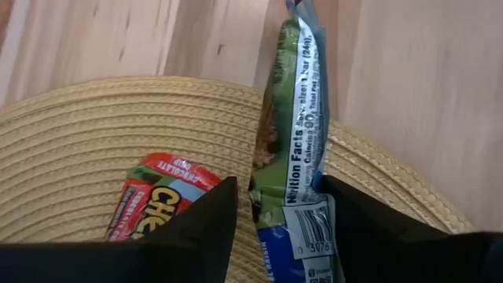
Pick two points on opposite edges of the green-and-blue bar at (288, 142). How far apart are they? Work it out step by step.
Physical size ≈ 2.6 cm
Endpoints: (256, 145), (327, 140)
Size in pixels = √((327 − 256)² + (145 − 140)²) = 71 px
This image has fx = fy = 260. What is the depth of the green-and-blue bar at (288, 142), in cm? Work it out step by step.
Distance from the camera = focal length × physical size ÷ size in pixels = 260 × 2.6 ÷ 71 = 9.5 cm
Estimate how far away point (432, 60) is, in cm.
11.4
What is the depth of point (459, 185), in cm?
10.9
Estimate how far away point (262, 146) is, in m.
0.092
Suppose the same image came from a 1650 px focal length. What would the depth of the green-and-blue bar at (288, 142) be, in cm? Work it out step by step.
Distance from the camera = focal length × physical size ÷ size in pixels = 1650 × 2.6 ÷ 71 = 60.4 cm
